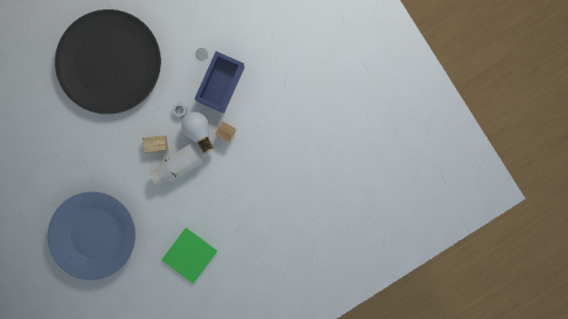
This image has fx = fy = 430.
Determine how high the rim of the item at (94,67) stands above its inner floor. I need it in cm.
1.7
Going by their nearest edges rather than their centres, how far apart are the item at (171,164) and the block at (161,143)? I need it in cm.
1.4
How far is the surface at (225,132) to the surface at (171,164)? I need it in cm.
11.8
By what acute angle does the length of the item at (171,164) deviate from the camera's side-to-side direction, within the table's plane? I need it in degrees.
31
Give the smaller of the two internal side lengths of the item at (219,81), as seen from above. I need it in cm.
4.5
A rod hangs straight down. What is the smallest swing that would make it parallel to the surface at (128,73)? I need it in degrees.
90
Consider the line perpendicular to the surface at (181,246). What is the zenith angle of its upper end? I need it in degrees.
0
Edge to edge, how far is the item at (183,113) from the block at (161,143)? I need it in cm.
4.5
